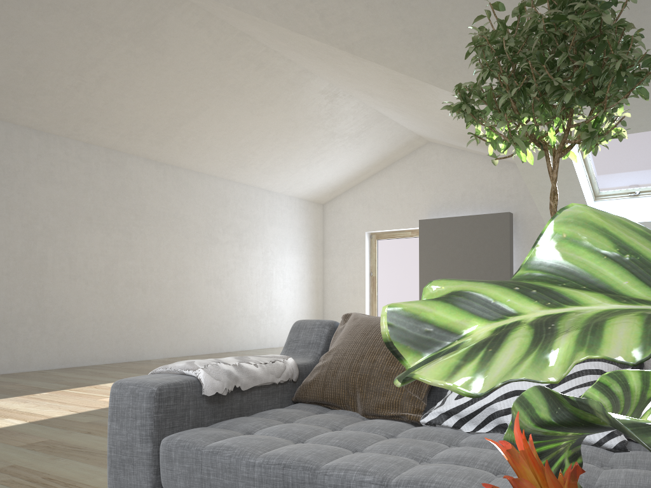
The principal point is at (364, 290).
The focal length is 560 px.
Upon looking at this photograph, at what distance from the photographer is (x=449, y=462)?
4.06ft

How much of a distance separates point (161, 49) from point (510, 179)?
5756 mm

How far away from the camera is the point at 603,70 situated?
1.95 meters

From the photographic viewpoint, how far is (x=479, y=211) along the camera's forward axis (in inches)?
380

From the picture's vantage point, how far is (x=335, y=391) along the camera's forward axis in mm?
1819

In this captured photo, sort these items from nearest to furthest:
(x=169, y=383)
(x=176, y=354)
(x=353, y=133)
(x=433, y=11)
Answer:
1. (x=169, y=383)
2. (x=433, y=11)
3. (x=176, y=354)
4. (x=353, y=133)

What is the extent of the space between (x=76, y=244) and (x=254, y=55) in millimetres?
3133

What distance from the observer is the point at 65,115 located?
6426mm

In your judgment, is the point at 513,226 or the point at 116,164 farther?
the point at 513,226

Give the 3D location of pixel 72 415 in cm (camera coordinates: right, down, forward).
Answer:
(-199, 85, 384)

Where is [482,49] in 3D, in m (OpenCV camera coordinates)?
(0.44, -0.89, 2.09)

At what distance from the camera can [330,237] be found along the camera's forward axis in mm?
11234

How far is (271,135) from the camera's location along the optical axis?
8.22 metres

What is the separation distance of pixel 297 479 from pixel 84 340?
6612 mm

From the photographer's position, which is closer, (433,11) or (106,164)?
(433,11)

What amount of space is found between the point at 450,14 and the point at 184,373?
425 cm

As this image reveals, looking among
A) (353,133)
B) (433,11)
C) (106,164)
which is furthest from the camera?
(353,133)

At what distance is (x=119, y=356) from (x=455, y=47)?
553 centimetres

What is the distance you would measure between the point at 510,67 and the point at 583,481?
1.54 metres

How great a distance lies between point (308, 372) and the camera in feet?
6.76

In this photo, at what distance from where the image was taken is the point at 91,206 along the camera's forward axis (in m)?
7.05

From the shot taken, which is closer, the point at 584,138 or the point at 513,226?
the point at 584,138

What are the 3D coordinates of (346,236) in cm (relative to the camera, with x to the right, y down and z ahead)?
(-35, -106, 1103)
